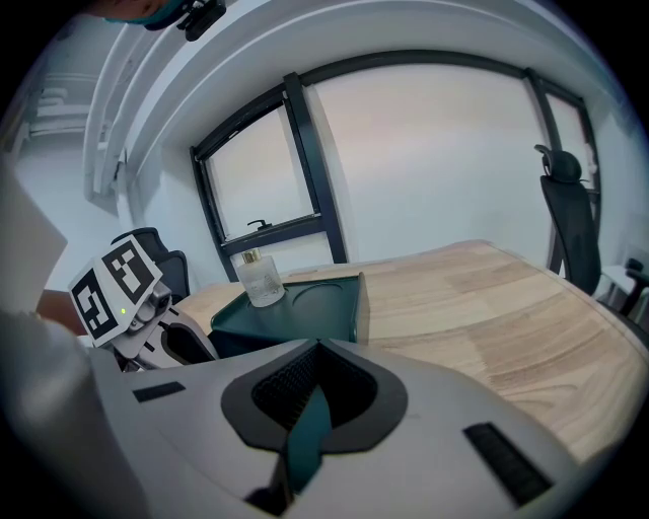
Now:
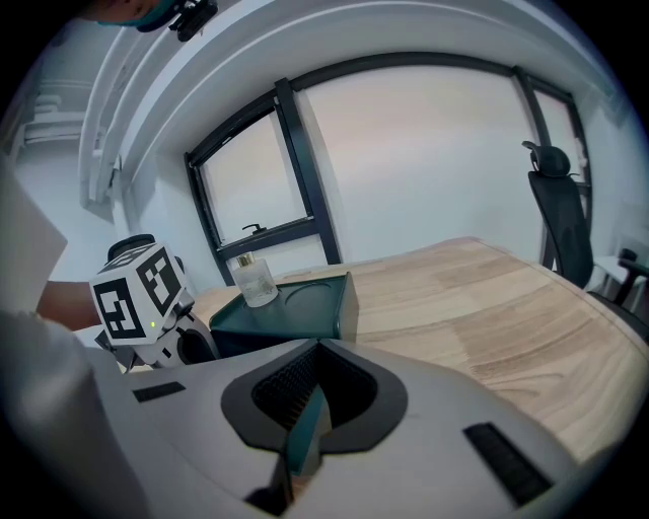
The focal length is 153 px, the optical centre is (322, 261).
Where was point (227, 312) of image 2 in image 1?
[230, 311]
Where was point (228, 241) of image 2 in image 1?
[233, 237]
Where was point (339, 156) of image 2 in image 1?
[348, 153]
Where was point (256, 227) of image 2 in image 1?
[261, 223]
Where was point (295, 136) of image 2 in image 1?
[304, 131]
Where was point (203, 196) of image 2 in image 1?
[208, 190]
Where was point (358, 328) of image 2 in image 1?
[370, 333]
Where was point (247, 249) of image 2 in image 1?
[252, 245]
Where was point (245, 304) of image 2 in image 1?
[250, 303]
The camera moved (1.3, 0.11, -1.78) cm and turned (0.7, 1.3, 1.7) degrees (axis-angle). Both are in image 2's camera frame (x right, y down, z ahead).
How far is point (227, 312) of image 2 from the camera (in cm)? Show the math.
Same point in image 1: (230, 311)
Lens distortion: too large to triangulate
Estimated depth ≈ 26.3 cm
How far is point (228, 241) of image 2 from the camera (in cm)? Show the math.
Same point in image 1: (233, 237)
Lens distortion: too large to triangulate
Estimated depth ≈ 103.4 cm
